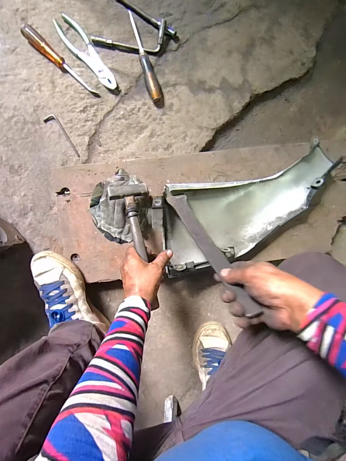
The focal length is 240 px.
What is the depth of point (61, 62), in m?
0.54
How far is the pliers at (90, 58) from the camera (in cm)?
56.4
